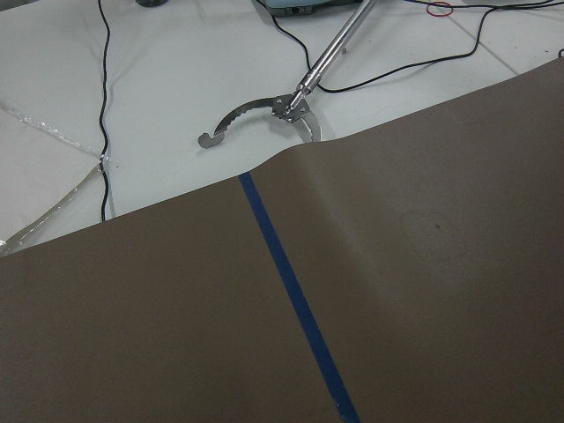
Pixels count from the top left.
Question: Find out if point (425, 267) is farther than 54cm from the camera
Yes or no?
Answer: No

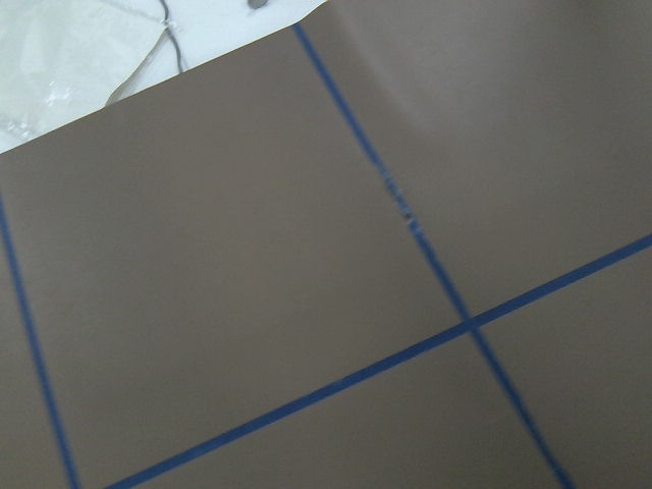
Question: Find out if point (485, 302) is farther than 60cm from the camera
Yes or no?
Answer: No

